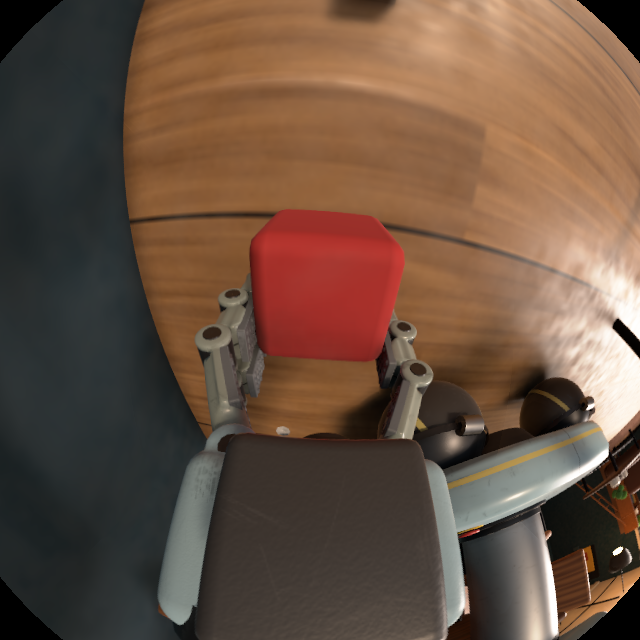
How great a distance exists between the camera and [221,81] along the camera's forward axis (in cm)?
16.2

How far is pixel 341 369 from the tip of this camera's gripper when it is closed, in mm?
259

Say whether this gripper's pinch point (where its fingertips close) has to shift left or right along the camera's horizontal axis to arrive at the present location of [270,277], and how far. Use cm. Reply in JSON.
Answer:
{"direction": "left", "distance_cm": 1.8}

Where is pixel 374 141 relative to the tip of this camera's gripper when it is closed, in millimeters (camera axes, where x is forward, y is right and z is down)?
(59, 56, -180)

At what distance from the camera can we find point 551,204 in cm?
20.8

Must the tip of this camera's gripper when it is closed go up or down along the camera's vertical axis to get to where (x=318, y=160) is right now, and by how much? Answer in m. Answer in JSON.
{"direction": "up", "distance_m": 0.162}

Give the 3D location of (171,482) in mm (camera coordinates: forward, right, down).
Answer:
(372, -310, 339)

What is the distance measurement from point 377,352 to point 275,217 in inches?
3.04

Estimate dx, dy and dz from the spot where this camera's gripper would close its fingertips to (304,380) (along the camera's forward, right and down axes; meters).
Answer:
(0.262, -0.026, 0.106)

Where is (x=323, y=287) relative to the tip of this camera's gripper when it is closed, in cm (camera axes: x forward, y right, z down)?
(-5.6, 0.1, -0.8)

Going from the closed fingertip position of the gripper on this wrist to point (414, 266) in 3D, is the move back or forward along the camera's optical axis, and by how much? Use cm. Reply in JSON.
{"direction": "forward", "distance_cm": 13.8}

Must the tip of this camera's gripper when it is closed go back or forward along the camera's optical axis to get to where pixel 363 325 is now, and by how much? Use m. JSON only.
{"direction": "back", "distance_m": 0.047}

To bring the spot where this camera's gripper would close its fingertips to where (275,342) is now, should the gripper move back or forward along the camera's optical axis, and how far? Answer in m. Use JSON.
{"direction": "back", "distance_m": 0.040}

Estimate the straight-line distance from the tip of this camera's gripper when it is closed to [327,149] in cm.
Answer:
18.4

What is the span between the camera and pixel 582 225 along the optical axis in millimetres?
210

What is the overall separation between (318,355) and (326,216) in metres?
0.065

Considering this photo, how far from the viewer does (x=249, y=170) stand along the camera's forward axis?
0.227m

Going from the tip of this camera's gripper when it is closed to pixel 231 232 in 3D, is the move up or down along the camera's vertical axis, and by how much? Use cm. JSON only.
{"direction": "up", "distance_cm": 10.0}

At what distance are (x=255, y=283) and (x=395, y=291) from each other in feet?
0.176

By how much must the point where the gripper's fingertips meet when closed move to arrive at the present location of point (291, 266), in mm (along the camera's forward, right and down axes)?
(-61, -10, -15)
